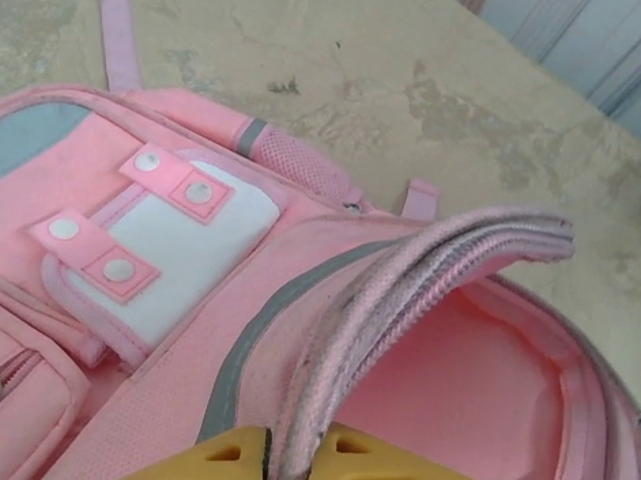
### What's the distance to the point at (x=354, y=371) from the camera position?
a) 0.026 m
b) 0.082 m
c) 0.014 m
d) 0.046 m
b

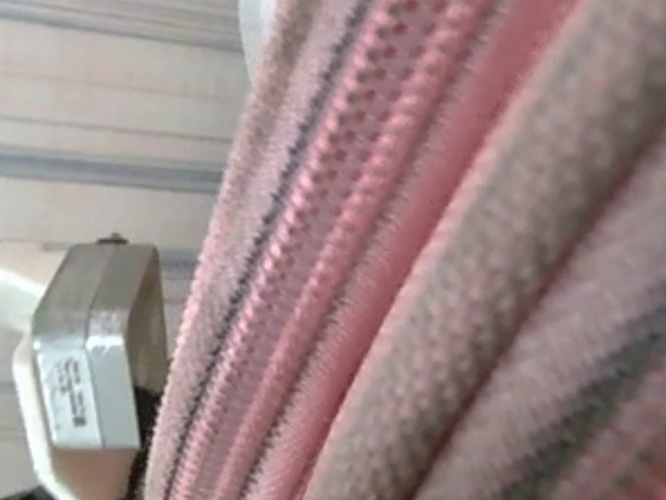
### What's the distance to the point at (x=54, y=364) from the camera position?
a) 0.030 m
b) 0.212 m
c) 0.110 m
d) 0.058 m
b

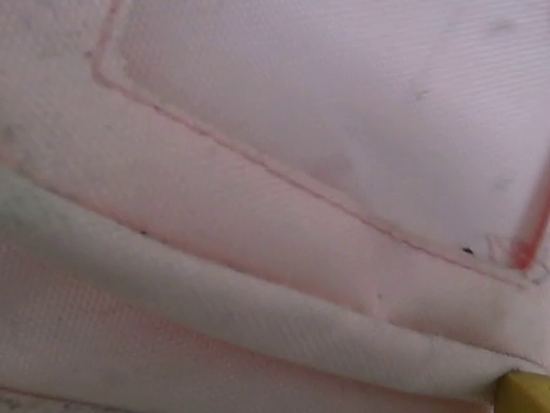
### What's the distance to the point at (x=221, y=407) from the camera position?
a) 0.015 m
b) 0.046 m
c) 0.026 m
d) 0.082 m
d

